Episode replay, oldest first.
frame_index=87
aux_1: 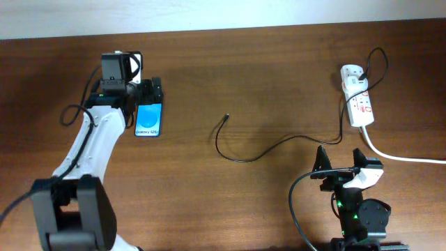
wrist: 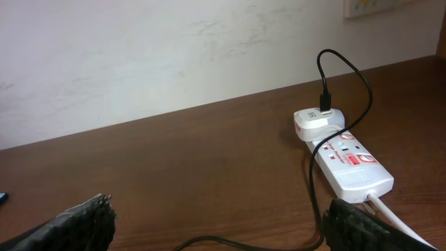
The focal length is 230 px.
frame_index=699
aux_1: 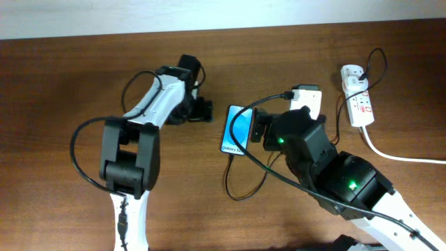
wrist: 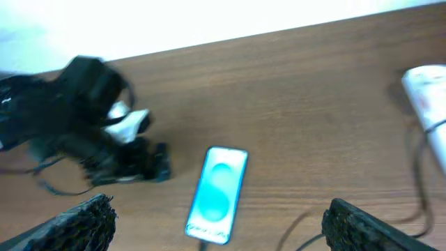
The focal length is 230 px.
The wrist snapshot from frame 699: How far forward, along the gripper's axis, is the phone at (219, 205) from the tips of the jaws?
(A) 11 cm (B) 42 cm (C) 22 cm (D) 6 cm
C
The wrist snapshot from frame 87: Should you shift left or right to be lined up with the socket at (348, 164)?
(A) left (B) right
B
